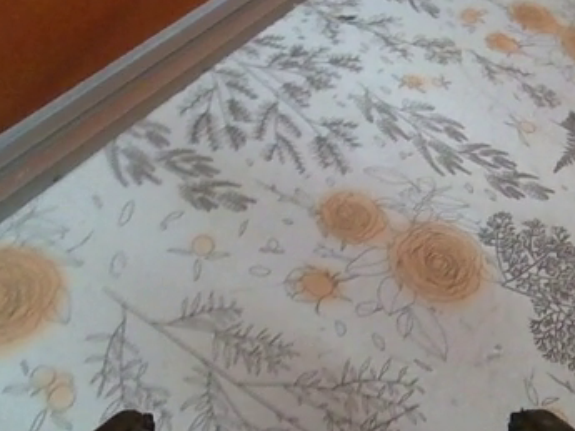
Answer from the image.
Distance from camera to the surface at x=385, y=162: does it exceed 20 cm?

yes

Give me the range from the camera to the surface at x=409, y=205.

29.1 cm

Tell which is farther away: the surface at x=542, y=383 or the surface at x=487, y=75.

the surface at x=487, y=75

